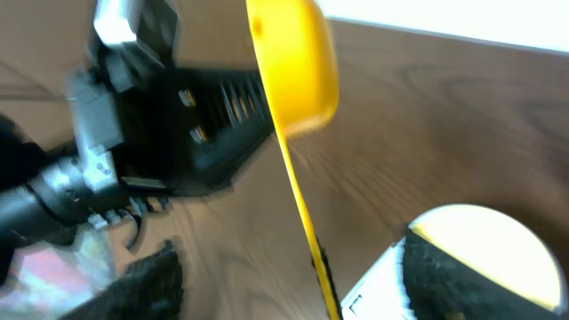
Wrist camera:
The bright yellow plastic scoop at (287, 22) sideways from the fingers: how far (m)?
right 0.002
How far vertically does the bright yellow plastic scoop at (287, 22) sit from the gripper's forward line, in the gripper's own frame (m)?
up 0.073
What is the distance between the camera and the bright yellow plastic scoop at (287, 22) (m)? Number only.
0.106
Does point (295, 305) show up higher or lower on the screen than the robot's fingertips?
lower
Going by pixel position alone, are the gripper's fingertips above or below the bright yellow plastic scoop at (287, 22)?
below
